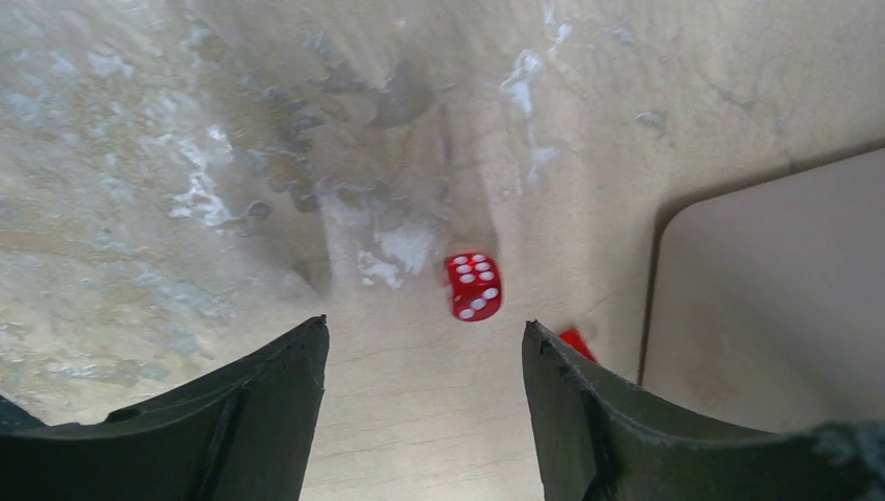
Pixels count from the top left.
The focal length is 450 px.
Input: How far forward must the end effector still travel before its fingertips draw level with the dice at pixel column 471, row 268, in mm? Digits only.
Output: 18
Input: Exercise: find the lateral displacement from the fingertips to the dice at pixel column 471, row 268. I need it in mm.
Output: right: 15
